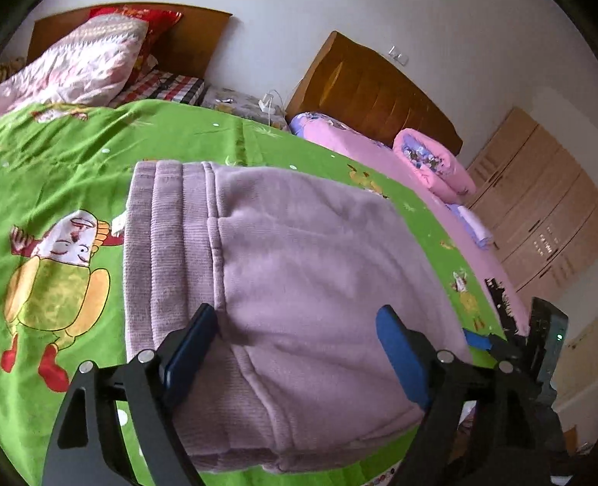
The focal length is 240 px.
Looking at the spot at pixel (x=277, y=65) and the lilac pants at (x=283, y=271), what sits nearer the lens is the lilac pants at (x=283, y=271).
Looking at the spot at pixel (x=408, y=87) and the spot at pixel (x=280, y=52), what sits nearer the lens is the spot at pixel (x=280, y=52).
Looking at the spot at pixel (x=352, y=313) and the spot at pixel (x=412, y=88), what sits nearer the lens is the spot at pixel (x=352, y=313).
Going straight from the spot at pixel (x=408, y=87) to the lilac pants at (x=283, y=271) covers 188 centimeters.
